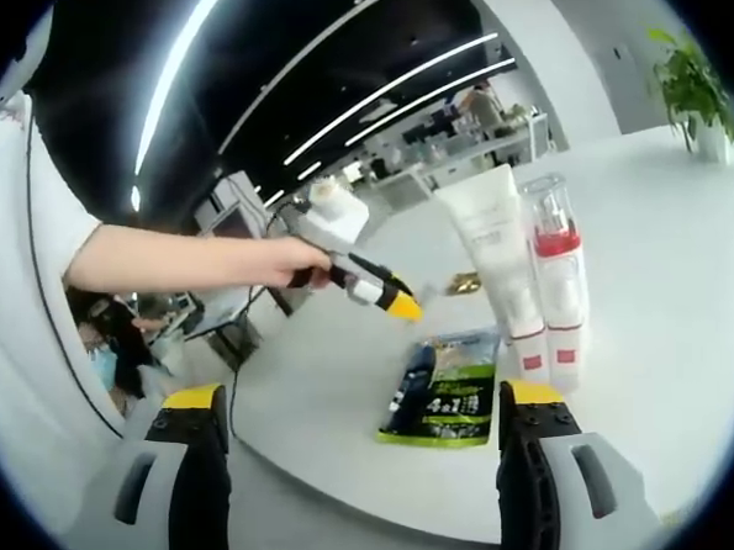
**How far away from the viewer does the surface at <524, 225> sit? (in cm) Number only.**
16.5

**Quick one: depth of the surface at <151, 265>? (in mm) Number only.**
227

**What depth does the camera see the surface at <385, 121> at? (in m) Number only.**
4.361

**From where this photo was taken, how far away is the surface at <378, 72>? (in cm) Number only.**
320.1

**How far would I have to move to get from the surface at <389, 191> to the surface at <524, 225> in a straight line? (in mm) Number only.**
2177

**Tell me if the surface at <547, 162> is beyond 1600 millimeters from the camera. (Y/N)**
N

